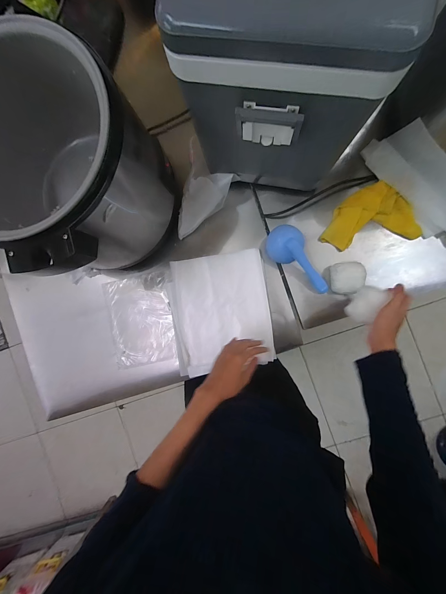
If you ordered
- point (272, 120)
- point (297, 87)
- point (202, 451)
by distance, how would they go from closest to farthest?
point (297, 87), point (272, 120), point (202, 451)

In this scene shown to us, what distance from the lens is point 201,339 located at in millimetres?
677

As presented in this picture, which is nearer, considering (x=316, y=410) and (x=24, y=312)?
(x=24, y=312)

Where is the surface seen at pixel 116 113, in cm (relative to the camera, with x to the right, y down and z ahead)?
(-16.8, -28.9, 37.8)

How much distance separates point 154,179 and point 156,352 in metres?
0.46

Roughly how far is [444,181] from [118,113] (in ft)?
2.35

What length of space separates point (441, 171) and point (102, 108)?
72.2cm

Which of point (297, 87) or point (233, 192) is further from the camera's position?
point (233, 192)

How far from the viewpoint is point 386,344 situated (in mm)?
466

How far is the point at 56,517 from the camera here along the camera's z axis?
183.6 centimetres

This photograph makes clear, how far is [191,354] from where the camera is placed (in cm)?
68.3

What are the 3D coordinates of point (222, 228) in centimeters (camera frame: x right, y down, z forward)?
(-0.2, -20.1, 70.2)

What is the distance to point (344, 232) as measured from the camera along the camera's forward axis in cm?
62.8

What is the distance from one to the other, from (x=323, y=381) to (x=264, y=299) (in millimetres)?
1183

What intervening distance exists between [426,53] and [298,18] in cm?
27.7

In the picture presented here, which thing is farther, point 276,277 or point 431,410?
point 431,410

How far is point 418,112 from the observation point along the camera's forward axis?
539 mm

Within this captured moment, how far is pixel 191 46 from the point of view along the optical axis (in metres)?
0.31

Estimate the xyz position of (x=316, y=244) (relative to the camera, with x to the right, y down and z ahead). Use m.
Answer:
(0.262, -0.147, 0.674)

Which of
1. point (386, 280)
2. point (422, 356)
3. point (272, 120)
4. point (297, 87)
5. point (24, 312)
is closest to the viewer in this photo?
point (297, 87)

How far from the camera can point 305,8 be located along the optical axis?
15.46 inches

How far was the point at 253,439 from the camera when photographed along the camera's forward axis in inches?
20.10

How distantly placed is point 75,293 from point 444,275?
3.471ft
